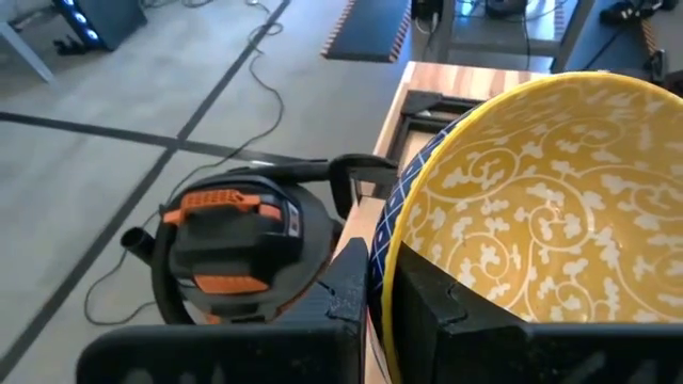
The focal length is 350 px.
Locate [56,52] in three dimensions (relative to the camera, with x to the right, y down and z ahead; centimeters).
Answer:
(-232.4, -115.0, 275.2)

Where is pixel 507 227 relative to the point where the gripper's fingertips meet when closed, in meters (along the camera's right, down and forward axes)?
(0.053, -0.007, 0.024)

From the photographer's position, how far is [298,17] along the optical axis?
8.970ft

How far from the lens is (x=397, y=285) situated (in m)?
0.08

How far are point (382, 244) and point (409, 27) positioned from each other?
2.72 metres

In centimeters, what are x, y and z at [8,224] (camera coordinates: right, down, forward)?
(-164.2, 14.2, 166.8)

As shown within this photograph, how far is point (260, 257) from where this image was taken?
0.83 m

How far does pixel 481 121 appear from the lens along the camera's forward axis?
0.11 m

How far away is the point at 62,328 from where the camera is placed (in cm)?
131.8

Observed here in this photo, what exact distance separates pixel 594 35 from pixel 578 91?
8.742 feet

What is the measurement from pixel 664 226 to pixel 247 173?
3.023 ft

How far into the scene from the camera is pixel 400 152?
542mm

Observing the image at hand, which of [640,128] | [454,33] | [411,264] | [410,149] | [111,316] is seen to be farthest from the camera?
[454,33]

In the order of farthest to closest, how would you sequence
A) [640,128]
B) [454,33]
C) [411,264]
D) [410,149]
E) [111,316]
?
1. [454,33]
2. [111,316]
3. [410,149]
4. [640,128]
5. [411,264]

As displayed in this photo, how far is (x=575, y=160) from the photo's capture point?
0.418 ft

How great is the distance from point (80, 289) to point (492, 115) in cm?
177.8

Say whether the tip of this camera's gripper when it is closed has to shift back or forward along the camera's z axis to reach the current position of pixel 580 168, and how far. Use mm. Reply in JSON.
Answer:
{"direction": "forward", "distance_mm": 19}

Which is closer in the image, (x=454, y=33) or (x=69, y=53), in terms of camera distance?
(x=454, y=33)

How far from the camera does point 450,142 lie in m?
0.10

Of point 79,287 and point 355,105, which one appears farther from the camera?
point 355,105

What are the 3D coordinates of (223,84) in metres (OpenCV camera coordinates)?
(-0.787, -0.721, 2.240)

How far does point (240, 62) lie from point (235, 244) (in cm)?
194.1

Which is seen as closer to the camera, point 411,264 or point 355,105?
point 411,264

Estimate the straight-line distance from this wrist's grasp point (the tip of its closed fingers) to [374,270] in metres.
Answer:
0.02

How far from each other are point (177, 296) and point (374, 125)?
4.217 feet

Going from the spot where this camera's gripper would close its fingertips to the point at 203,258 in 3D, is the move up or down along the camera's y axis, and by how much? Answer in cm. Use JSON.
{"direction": "down", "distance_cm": 13.1}

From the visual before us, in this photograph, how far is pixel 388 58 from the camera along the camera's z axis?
7.279 feet
